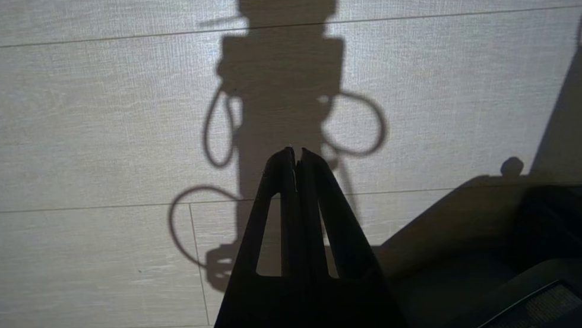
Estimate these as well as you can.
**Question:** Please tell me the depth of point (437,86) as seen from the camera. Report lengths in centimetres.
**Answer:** About 43.7 centimetres.

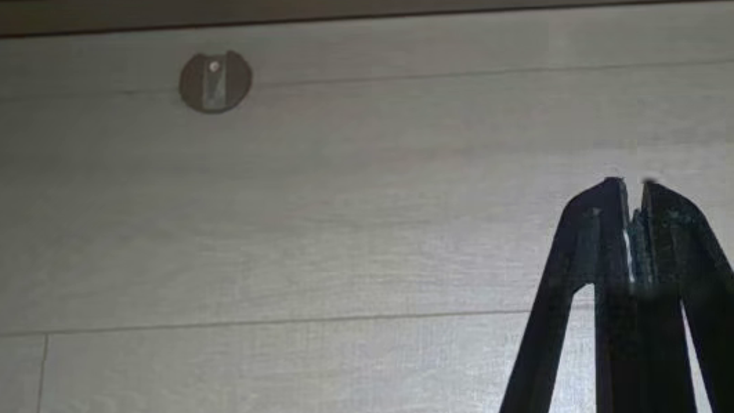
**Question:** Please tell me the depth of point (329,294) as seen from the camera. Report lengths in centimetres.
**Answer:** About 69.8 centimetres.

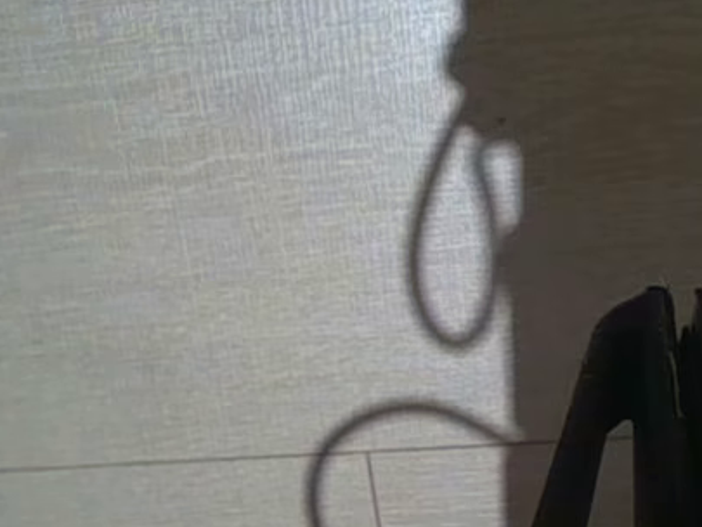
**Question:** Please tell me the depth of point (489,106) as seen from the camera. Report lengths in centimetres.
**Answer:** About 43.0 centimetres.

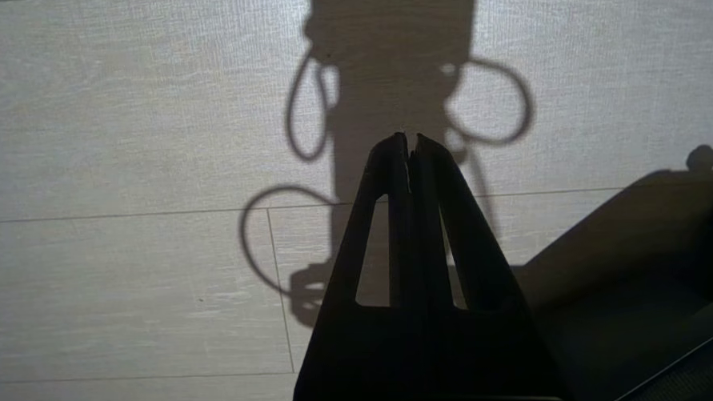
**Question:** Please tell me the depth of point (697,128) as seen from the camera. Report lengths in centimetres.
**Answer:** About 43.7 centimetres.

